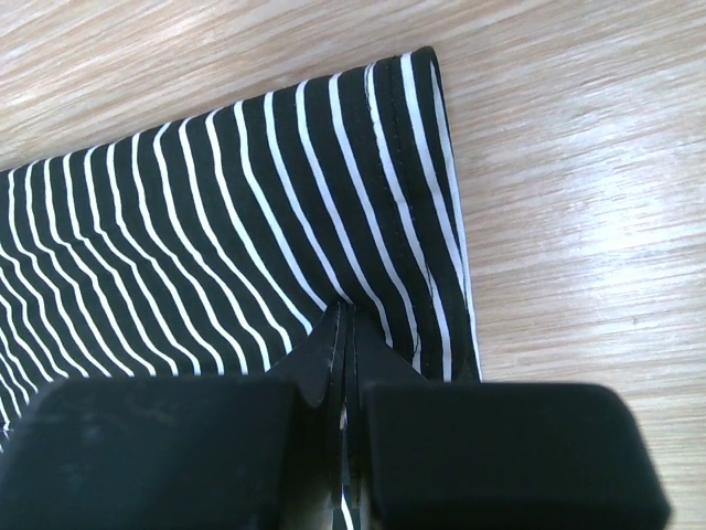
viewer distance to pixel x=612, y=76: 4.5 inches
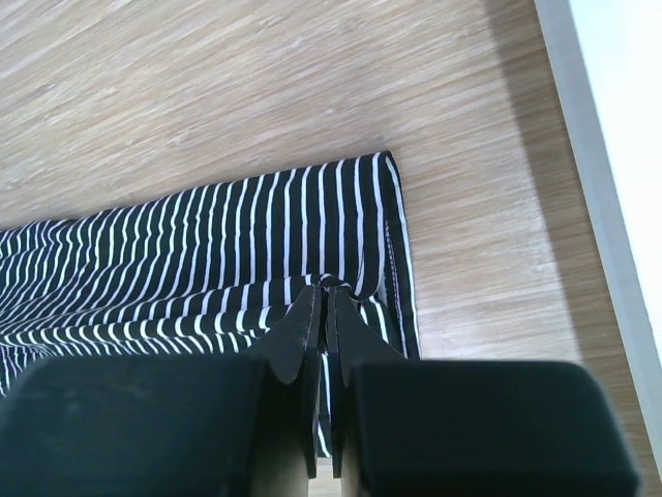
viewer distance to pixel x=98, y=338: 10.3 inches
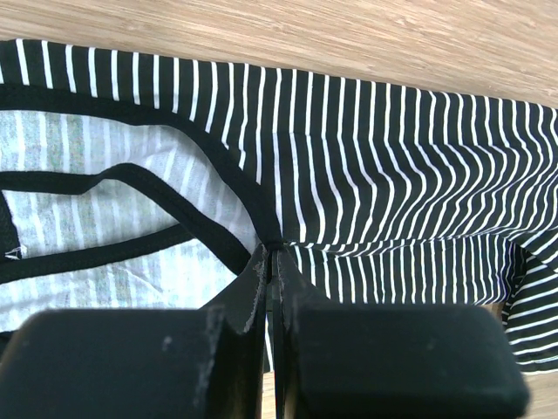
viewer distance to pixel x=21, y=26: 6.2 inches
